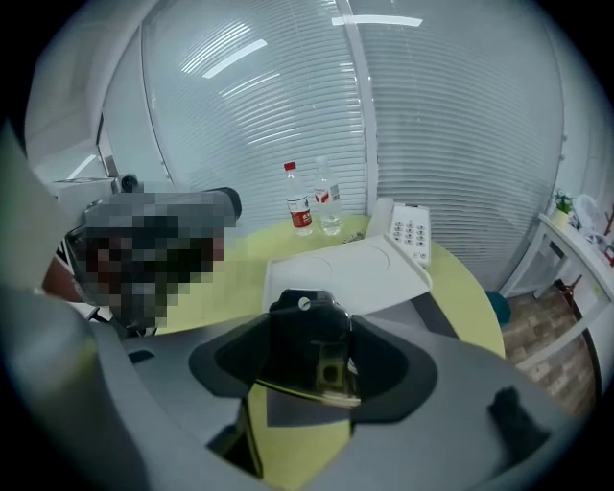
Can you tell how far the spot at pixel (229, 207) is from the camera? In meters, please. 0.08 meters
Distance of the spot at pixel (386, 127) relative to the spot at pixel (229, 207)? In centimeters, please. 54 centimeters
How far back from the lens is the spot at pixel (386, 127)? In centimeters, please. 36 centimeters
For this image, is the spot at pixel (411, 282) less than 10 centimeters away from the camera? no
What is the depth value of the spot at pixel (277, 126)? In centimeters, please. 44 centimeters
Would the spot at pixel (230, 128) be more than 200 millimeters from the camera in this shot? yes
